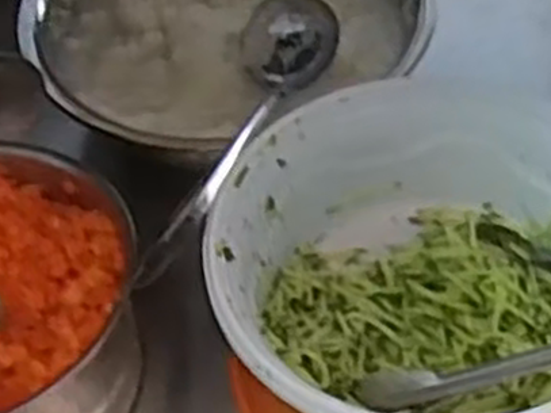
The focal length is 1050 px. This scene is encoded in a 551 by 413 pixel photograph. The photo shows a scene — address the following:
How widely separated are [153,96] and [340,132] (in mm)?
153

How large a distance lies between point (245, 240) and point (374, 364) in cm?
10.0

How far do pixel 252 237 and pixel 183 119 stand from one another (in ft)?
0.424

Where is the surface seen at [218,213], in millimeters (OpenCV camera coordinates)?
(-31, 4, 576)

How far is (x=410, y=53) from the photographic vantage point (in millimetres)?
720

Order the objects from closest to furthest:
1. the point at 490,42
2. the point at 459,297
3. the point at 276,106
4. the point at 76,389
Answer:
the point at 76,389 < the point at 459,297 < the point at 276,106 < the point at 490,42

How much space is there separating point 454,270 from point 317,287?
0.083 meters

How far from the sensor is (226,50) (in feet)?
2.408

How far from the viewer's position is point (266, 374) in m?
0.509

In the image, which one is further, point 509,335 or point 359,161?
point 359,161

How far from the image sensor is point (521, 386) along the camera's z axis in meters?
0.553

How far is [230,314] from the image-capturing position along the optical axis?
1.758 ft

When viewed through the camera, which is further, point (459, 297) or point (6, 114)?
point (6, 114)

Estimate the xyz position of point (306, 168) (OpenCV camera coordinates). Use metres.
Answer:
(0.019, -0.023, 0.638)

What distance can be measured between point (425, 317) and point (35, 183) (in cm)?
24.6

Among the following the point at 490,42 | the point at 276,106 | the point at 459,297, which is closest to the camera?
the point at 459,297

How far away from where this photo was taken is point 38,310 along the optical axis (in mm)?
586

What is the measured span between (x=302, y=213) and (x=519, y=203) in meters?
0.140

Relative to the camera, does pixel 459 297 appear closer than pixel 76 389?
No

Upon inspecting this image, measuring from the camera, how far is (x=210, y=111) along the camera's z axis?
2.313 feet

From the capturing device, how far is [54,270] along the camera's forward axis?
1.961 feet

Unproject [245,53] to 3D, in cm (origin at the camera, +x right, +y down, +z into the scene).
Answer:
(-2.0, -10.6, 73.4)

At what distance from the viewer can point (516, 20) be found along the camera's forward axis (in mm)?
853
